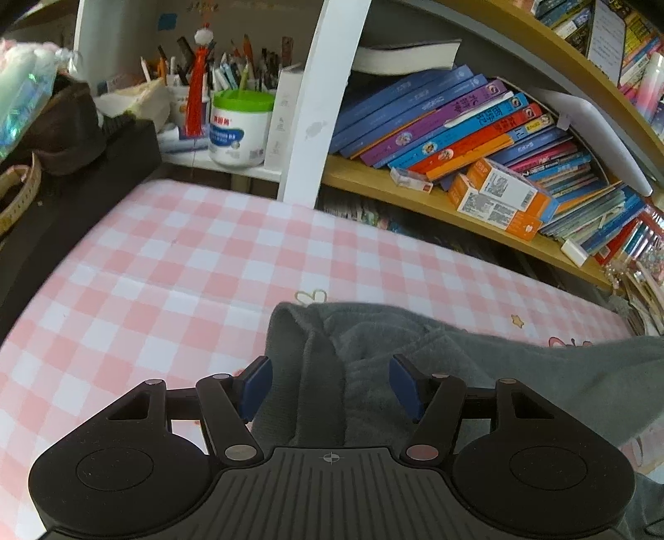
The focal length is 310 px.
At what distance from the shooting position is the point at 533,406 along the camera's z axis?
0.241 ft

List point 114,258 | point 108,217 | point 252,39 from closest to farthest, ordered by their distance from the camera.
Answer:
point 114,258
point 108,217
point 252,39

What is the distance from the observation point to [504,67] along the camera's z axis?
32.3 centimetres

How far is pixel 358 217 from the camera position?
430mm

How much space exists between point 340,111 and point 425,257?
0.735ft

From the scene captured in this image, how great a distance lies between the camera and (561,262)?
0.410 m

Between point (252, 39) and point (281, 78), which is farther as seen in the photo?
point (252, 39)

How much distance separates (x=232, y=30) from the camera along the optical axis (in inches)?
16.06

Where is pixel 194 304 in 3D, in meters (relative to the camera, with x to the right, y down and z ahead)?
(-0.109, 0.014, 0.227)

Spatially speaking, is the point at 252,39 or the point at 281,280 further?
the point at 252,39

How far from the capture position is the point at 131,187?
1.004 feet

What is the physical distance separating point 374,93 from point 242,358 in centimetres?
35.8

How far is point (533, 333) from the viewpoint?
1.027ft

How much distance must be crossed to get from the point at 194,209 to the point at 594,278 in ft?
2.156

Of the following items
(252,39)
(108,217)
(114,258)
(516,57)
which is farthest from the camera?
(252,39)

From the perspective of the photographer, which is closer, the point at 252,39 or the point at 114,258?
the point at 114,258

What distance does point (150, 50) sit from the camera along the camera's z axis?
1.215 feet

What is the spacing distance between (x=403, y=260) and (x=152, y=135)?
14.29 inches

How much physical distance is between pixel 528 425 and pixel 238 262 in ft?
0.845

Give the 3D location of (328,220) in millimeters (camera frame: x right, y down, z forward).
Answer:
(-5, -77, 356)

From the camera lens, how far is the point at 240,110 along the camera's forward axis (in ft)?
1.112

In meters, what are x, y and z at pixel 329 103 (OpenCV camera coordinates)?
(-0.004, -0.189, 0.279)

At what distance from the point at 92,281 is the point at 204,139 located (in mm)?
282
